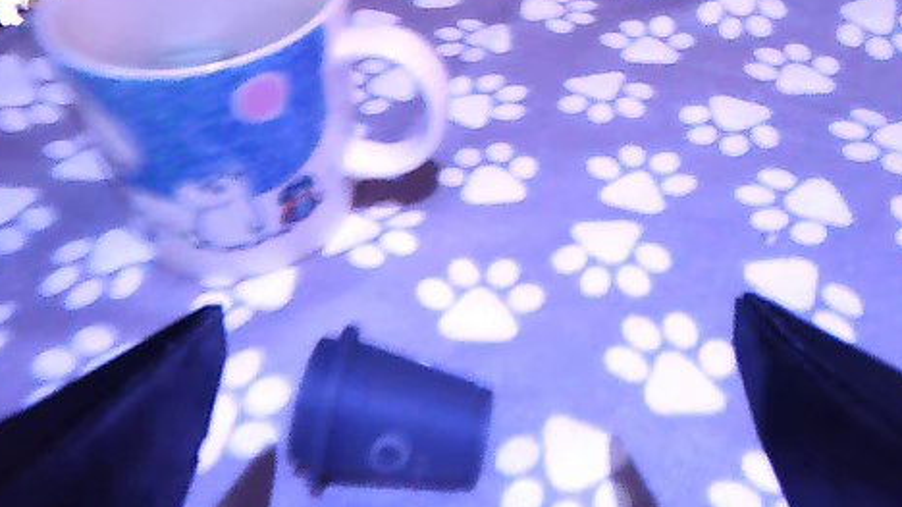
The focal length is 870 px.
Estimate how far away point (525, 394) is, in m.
0.223
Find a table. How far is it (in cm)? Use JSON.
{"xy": [818, 145], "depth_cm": 29.2}
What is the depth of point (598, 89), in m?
0.323
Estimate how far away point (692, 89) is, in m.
0.320
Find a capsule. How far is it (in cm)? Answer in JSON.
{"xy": [390, 413], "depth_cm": 19.2}
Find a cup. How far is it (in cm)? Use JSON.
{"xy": [234, 97], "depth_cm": 21.7}
